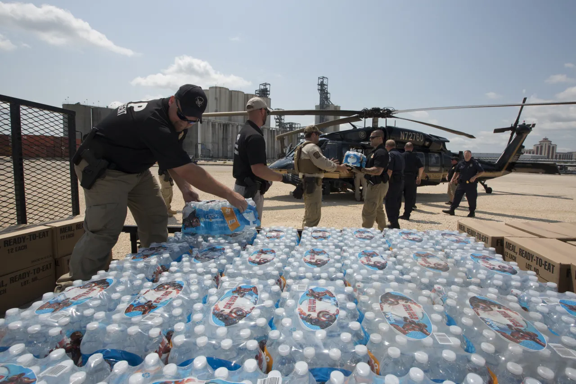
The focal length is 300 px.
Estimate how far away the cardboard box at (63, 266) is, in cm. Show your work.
Endpoints: (56, 258), (57, 280)
Actual span ≈ 19.7 cm
Span in pixels = √((57 - 56)² + (280 - 258)²) = 22 px
Distance = focal length × actual span / span in pixels = 300 × 19.7 / 22 = 268.6 cm
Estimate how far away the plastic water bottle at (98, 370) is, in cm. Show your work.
Endpoints: (95, 353), (95, 383)
Actual span ≈ 10.6 cm
Span in pixels = 383 - 353 = 30 px
Distance = focal length × actual span / span in pixels = 300 × 10.6 / 30 = 106.0 cm
